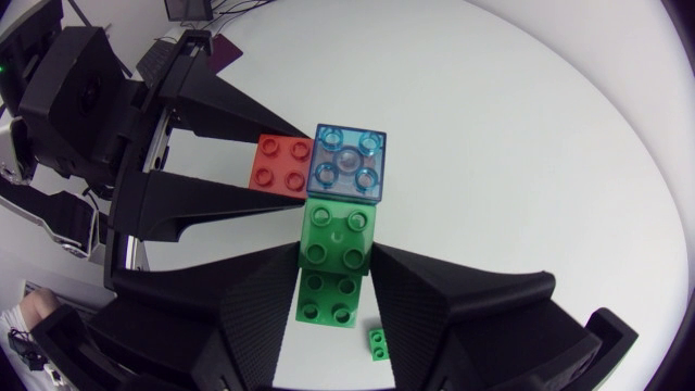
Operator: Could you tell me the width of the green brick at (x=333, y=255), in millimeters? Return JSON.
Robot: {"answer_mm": 29}
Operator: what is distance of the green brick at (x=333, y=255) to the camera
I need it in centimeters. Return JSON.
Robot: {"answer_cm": 10}
